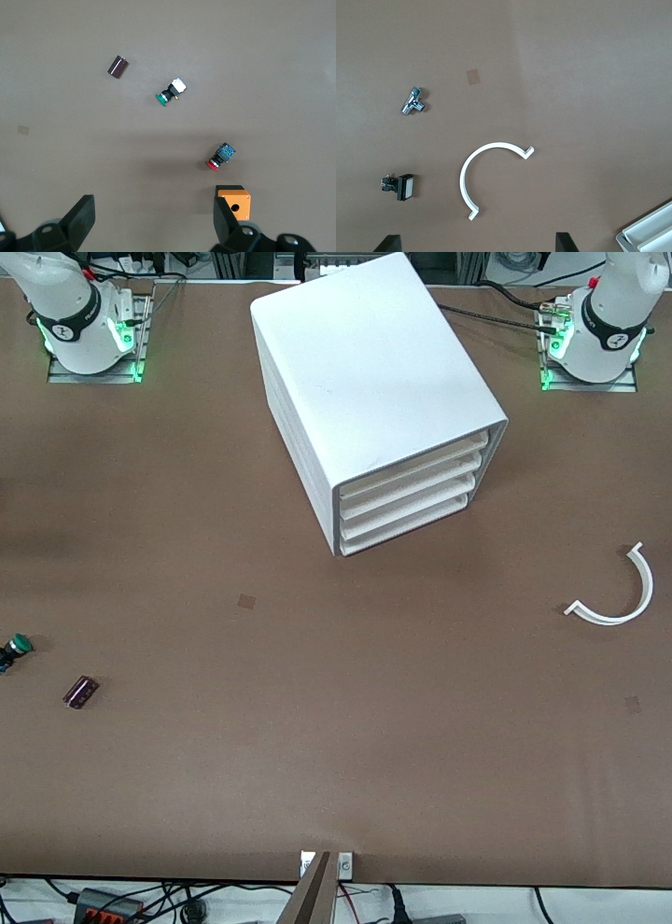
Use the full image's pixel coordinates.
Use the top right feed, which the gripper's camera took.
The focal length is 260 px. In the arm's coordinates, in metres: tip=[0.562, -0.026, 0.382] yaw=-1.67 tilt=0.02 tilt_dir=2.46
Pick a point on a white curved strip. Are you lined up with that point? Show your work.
White curved strip: at (470, 159)
Going straight down, the gripper lands at: (493, 150)
Gap right in the image ≈ -0.047 m
Gap up in the image ≈ -0.015 m
Image right, in the arm's axes = (cos(yaw), sin(yaw)) = (cos(-1.67), sin(-1.67)) = (-0.099, -0.995)
Image up, in the arm's axes = (-sin(yaw), cos(yaw)) = (0.995, -0.099)
Move = gap right × image right + gap up × image up = -0.047 × (-0.099, -0.995) + (-0.015) × (0.995, -0.099) = (-0.010, 0.048) m
New position = tip + move = (0.562, -0.026) + (-0.010, 0.048) = (0.552, 0.022) m
Distance to move = √((-0.010)² + 0.048²) = 0.049 m
Lined up (within 0.02 m)? 0.049 ≥ 0.02, so no
